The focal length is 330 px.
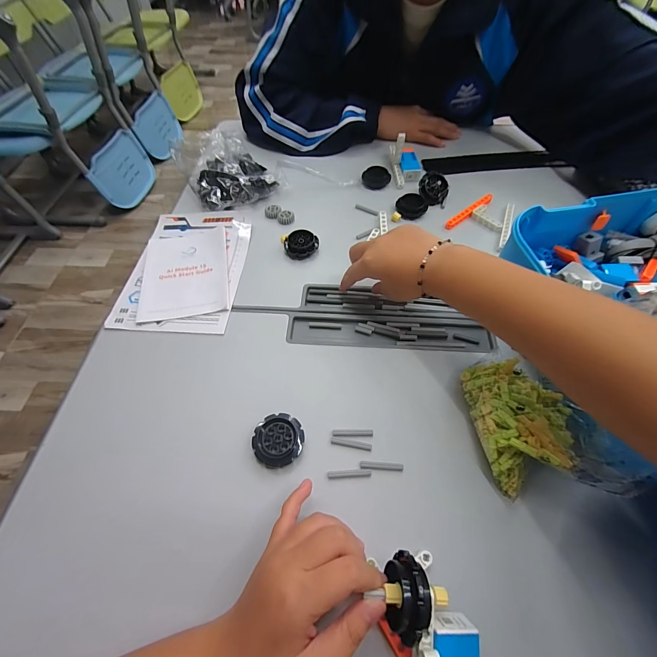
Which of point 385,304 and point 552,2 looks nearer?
point 385,304

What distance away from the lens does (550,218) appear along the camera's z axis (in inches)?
14.59

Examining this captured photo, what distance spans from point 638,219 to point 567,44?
0.962ft

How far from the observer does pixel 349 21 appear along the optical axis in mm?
539

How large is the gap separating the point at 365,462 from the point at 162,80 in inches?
81.55

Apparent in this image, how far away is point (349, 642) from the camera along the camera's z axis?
0.201 metres

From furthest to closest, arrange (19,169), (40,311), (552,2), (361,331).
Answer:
(19,169) → (40,311) → (552,2) → (361,331)

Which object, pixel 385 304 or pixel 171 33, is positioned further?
pixel 171 33

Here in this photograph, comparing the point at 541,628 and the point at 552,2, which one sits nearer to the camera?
the point at 541,628

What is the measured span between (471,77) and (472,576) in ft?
2.331

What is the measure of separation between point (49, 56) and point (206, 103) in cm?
70.5

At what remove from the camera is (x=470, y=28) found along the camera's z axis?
0.509 meters

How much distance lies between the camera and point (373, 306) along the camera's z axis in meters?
0.405

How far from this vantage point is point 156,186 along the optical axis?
57.90 inches

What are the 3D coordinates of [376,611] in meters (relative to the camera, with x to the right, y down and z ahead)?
(0.031, 0.183, 0.211)

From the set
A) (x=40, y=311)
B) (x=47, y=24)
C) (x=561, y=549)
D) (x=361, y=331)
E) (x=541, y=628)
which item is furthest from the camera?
(x=47, y=24)

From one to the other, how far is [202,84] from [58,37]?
0.707 meters

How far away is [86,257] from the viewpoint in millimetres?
1286

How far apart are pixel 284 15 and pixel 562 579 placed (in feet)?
2.609

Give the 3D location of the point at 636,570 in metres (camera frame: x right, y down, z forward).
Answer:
(0.248, 0.195, 0.263)

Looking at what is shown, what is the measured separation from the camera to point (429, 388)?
13.70 inches

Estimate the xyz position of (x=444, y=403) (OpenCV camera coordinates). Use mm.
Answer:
(120, 77, 339)

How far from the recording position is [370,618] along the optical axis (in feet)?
0.686
